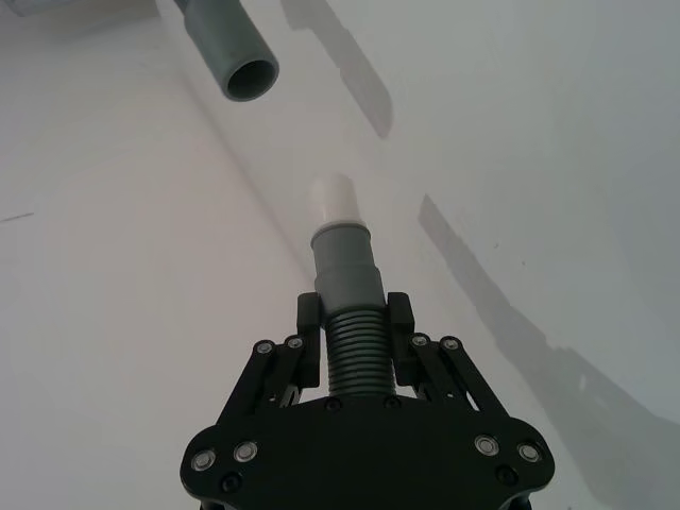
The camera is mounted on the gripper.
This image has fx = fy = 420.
distance camera to the spot at column 438, row 446 - 8.8 centimetres.
straight-line distance the spot at column 244, row 490 to the spot at column 393, row 448 - 3.1 centimetres.
the spot at column 240, row 423 camera distance - 9.5 centimetres.
depth of the spot at column 244, row 490 - 8.2 centimetres.
the spot at column 472, row 480 z distance from camera - 8.2 centimetres.
